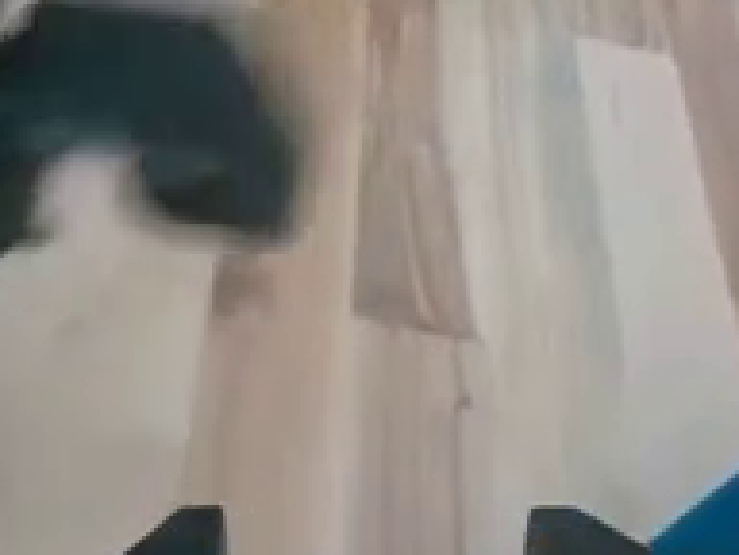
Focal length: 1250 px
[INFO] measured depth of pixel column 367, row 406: 35.7 centimeters.
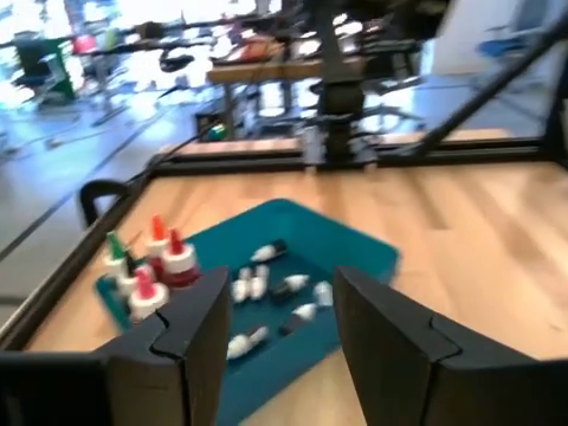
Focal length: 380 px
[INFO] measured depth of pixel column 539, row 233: 51.7 centimeters.
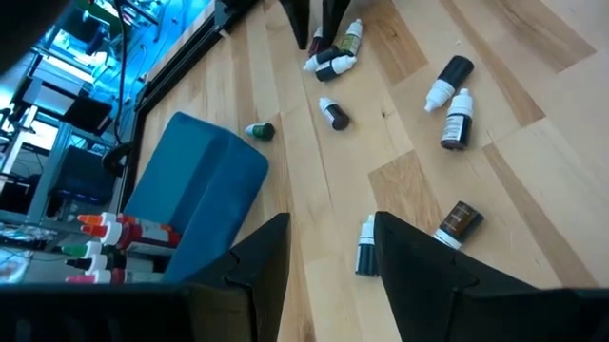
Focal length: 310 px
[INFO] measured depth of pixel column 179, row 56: 68.2 centimeters.
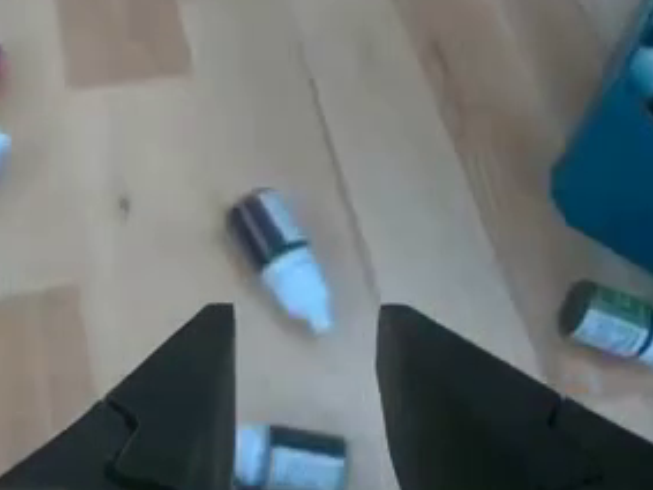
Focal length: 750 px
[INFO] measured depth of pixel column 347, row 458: 22.9 centimeters.
